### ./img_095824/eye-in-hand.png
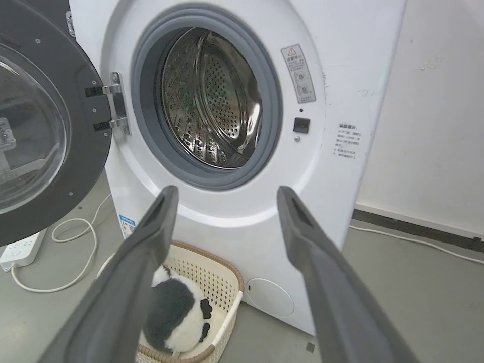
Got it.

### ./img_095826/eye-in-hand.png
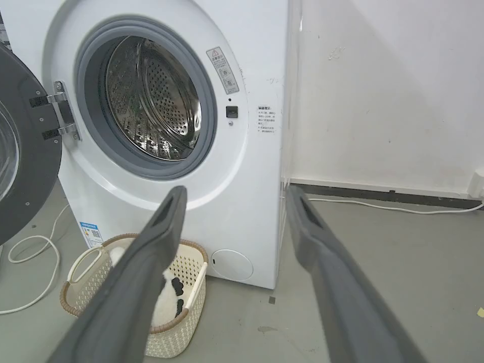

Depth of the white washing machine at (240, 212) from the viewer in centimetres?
54.9 centimeters
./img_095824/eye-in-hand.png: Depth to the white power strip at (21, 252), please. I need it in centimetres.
72.6 centimeters
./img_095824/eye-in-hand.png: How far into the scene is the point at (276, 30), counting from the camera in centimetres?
34.5 centimeters
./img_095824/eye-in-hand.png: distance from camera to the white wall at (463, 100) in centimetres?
69.2 centimeters
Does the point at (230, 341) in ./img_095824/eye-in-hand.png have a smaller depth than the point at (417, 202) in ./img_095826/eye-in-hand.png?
yes
